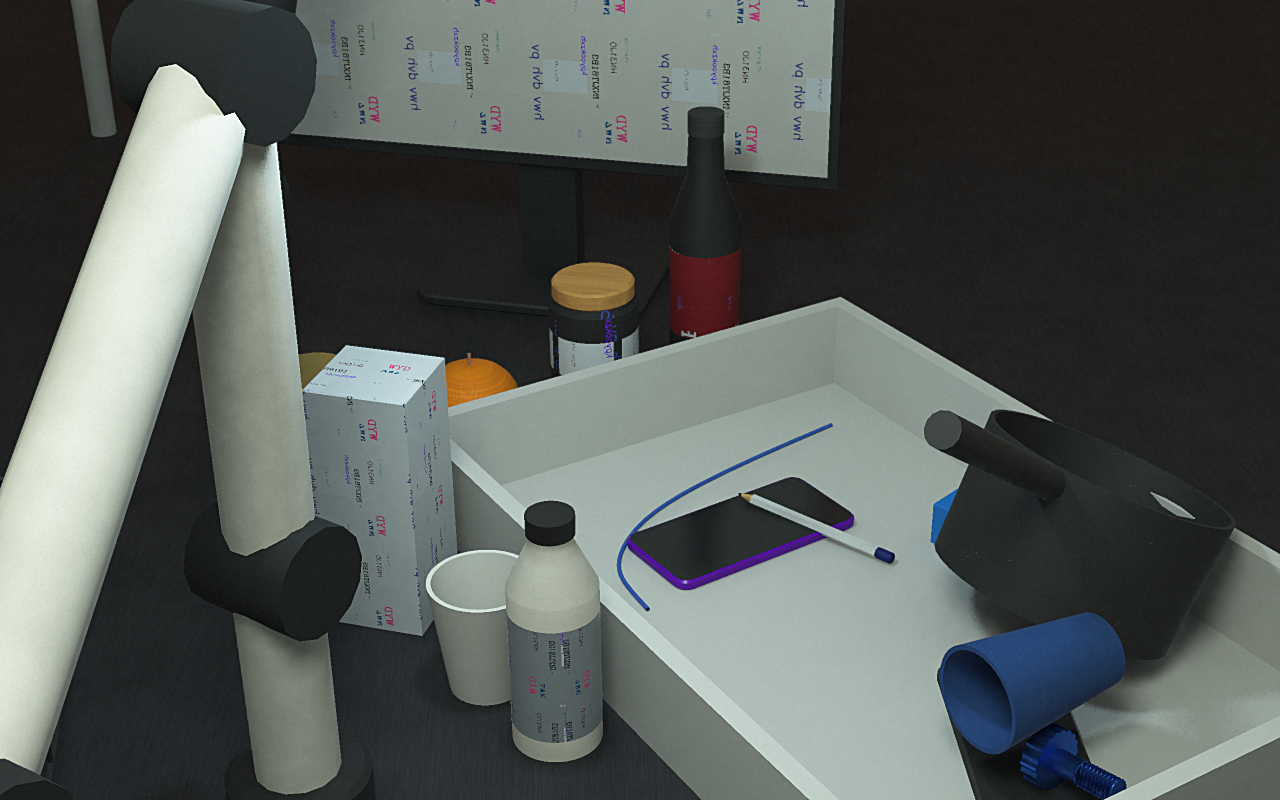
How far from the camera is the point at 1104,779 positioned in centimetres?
104.4

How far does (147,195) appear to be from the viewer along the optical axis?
2.639 feet

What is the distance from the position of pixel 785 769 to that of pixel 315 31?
0.964m

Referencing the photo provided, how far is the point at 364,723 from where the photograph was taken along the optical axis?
3.810 ft

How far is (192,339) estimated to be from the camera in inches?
65.08

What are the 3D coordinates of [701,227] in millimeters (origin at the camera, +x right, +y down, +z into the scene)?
(51, -142, 1506)

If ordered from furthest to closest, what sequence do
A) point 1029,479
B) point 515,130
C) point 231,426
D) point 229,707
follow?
point 515,130
point 229,707
point 1029,479
point 231,426

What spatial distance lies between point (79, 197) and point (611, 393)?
80.8 cm

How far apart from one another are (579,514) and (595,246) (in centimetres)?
49.2

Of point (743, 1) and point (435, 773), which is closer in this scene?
point (435, 773)

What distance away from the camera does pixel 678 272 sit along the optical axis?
1.535m

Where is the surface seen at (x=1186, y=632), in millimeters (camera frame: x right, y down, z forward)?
(368, 157, 1236)

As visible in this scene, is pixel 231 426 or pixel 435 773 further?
pixel 435 773

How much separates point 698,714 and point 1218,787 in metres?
0.292

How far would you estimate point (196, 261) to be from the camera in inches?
31.91

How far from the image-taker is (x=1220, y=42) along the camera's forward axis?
94.98 inches

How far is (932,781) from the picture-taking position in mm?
1102
